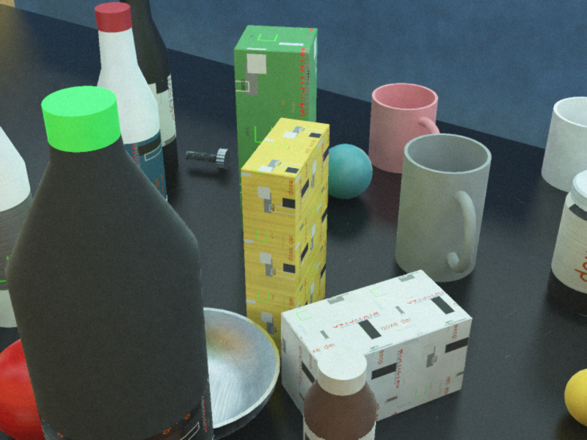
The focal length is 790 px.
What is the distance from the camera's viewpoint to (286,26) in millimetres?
1207

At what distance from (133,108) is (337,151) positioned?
0.748 feet

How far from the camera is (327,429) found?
1.591ft

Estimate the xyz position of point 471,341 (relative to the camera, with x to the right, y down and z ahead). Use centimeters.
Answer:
(14.9, 10.2, 66.6)

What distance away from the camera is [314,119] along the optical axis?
786 millimetres

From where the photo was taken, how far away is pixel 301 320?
0.58 meters

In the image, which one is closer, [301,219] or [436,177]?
[301,219]

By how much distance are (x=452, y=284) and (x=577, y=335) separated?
11.8 centimetres

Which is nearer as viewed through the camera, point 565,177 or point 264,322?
point 264,322

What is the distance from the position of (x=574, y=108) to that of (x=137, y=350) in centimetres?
69.6

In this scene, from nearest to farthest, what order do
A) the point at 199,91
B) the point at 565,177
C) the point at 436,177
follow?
1. the point at 436,177
2. the point at 565,177
3. the point at 199,91

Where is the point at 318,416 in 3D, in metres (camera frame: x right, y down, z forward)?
(0.015, 0.121, 0.487)

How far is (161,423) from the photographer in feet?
1.24

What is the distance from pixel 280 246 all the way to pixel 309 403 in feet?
0.44

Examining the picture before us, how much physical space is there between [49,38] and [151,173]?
64.4 centimetres

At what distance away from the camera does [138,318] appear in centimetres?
33.9

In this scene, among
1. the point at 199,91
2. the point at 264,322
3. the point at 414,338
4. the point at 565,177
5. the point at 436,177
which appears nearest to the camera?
the point at 414,338

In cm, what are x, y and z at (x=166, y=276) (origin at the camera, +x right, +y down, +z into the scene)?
(-5.5, 2.5, 34.5)

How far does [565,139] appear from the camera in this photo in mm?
849

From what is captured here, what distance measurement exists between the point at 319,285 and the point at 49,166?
382 mm

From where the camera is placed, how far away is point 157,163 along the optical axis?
749 millimetres

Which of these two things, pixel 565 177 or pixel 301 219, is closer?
pixel 301 219

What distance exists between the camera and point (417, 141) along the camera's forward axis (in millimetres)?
729
